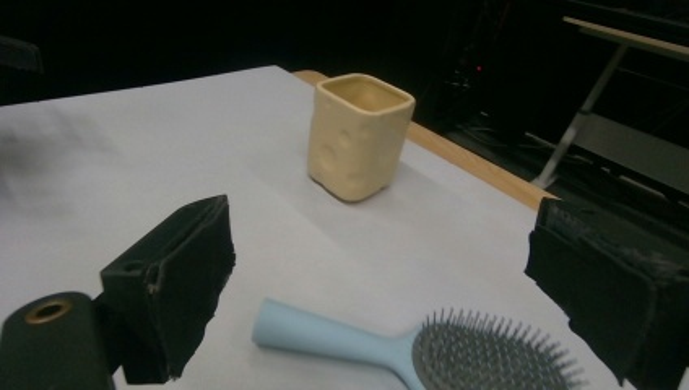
range to the surface at (x=473, y=307):
30.4 cm
pixel of the hairbrush:
(x=407, y=345)
